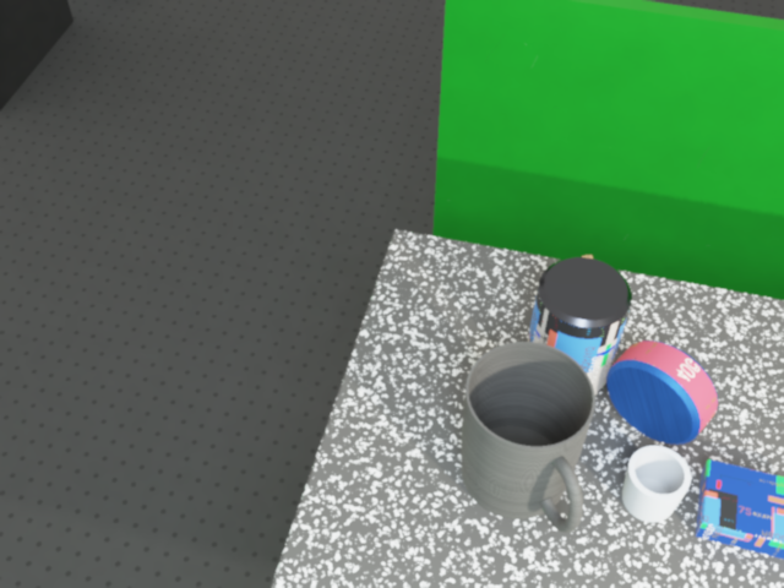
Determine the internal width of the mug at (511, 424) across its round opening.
9 cm.

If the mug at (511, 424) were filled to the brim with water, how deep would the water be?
11 cm.

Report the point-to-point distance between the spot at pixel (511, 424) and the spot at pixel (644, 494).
13 cm.

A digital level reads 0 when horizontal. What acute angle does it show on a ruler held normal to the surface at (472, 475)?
3°.

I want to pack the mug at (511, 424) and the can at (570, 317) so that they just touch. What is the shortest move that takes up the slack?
3 cm.

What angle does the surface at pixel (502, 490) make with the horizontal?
88°.

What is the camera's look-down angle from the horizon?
50°.

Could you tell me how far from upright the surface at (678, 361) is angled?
86°.

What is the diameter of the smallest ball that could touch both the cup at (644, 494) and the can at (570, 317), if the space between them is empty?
8 cm.

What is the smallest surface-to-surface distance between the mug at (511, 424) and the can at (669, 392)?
5 cm.

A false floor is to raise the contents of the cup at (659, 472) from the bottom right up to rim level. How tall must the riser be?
4 cm.

